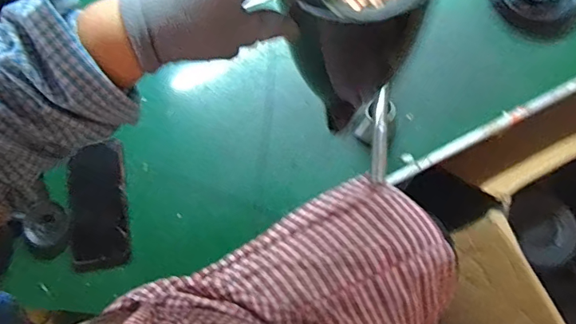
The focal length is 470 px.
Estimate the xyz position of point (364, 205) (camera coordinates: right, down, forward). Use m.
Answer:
(0.092, 0.052, 0.568)

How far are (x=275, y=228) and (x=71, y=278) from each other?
274 millimetres

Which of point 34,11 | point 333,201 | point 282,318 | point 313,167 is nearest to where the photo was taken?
point 34,11

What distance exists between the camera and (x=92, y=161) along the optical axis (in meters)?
0.633

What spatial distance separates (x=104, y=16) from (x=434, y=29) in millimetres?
540

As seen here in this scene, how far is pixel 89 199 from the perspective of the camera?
62.4 centimetres

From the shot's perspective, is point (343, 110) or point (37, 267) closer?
point (343, 110)

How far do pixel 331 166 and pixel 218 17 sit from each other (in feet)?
1.204

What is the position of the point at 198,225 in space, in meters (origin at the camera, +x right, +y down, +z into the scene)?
(-0.120, 0.085, 0.622)

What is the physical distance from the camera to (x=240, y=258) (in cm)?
57.5

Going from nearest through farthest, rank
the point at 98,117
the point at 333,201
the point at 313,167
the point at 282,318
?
the point at 98,117 → the point at 282,318 → the point at 333,201 → the point at 313,167

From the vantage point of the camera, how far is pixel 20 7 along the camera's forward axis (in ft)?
0.983

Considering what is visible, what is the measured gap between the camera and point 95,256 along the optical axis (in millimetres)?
609

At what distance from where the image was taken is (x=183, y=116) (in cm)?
66.3

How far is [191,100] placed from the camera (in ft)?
2.197

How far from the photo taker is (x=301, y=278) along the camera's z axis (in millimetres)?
520

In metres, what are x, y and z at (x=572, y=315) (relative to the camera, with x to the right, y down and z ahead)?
(0.440, 0.238, 0.741)

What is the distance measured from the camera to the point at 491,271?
0.671m

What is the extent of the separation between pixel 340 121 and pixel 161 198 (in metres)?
0.273

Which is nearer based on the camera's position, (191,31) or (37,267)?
(191,31)

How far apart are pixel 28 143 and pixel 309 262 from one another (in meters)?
0.313

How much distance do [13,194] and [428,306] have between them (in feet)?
1.456

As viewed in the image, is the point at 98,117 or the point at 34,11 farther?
the point at 98,117
